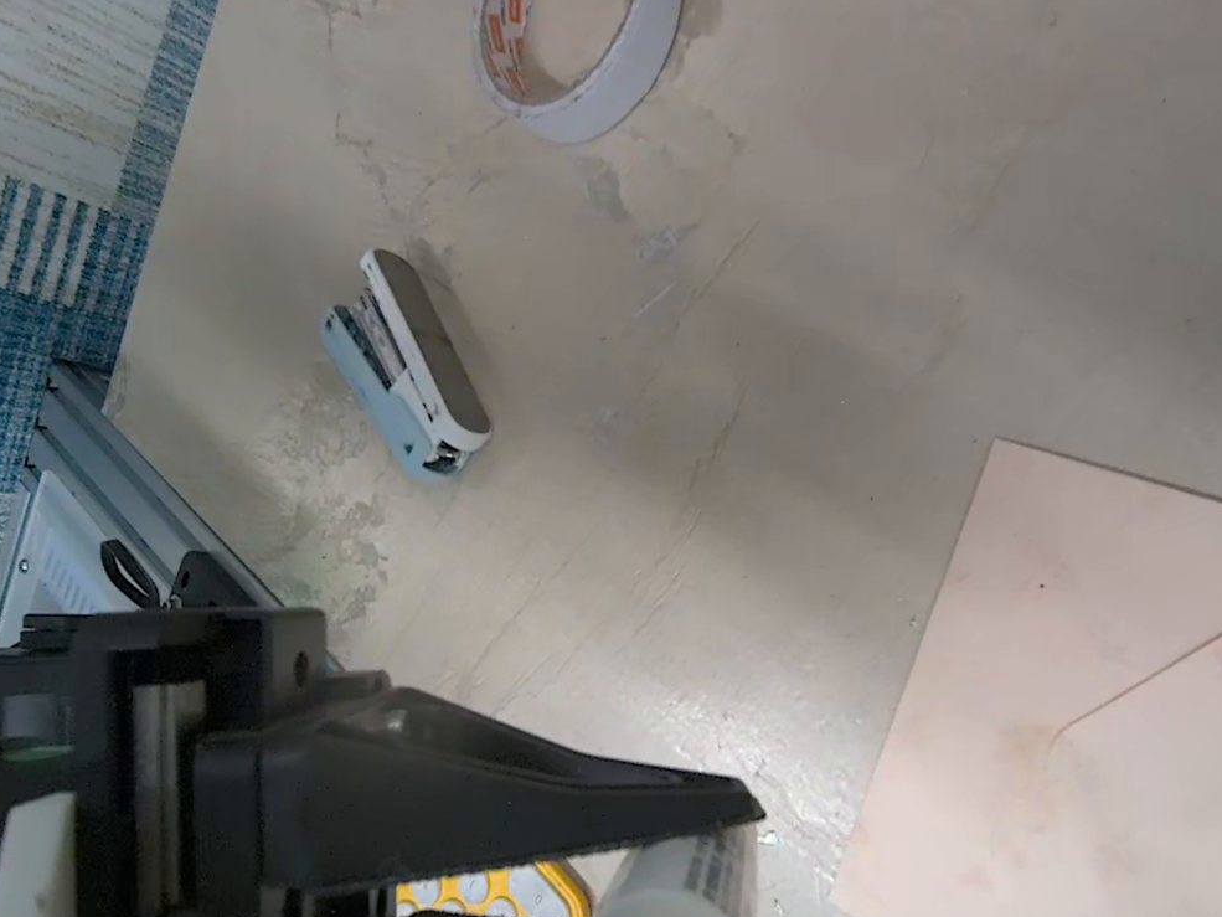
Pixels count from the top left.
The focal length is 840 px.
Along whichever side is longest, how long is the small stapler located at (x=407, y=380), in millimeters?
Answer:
93 mm
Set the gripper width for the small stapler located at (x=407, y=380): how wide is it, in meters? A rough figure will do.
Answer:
0.05 m
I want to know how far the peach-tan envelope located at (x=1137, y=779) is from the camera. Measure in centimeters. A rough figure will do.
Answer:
25 cm
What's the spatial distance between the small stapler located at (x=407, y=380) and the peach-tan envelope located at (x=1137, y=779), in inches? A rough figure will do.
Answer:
12 in
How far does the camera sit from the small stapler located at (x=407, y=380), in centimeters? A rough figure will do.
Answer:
37 cm
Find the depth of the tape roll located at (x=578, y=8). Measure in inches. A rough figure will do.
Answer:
14 in
